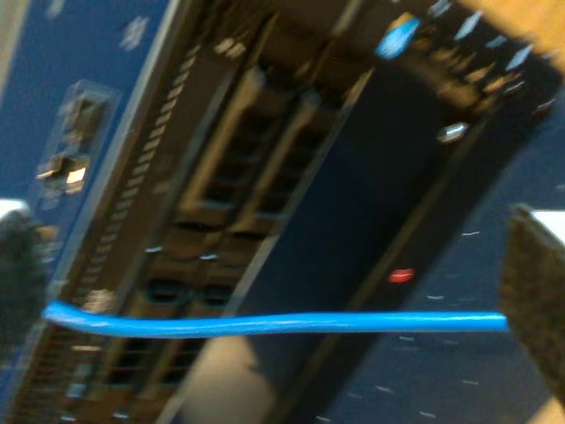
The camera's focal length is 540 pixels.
Query: How far from the camera would you say the spot at pixel [526, 14] is? Measure in cm. Leave out the unit.
Result: 36.7
